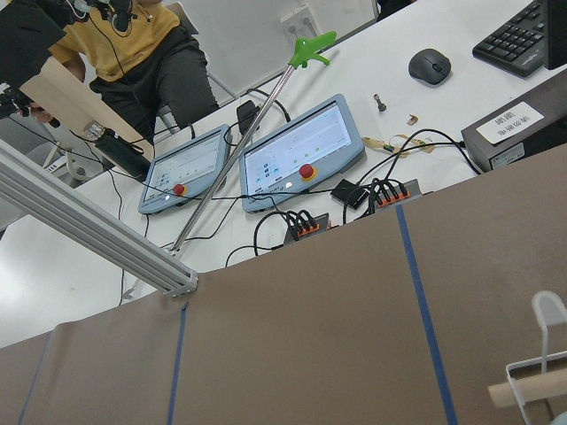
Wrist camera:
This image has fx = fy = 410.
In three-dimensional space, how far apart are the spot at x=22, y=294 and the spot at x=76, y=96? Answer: approximately 65.0 cm
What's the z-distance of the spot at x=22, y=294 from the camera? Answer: approximately 129.7 cm
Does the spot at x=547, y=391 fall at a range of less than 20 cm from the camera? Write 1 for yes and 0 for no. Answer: 0
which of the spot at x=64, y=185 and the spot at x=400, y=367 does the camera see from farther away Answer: the spot at x=64, y=185
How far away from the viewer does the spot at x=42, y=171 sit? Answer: approximately 52.6 cm
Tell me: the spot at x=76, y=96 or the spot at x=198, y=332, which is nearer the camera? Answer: the spot at x=198, y=332
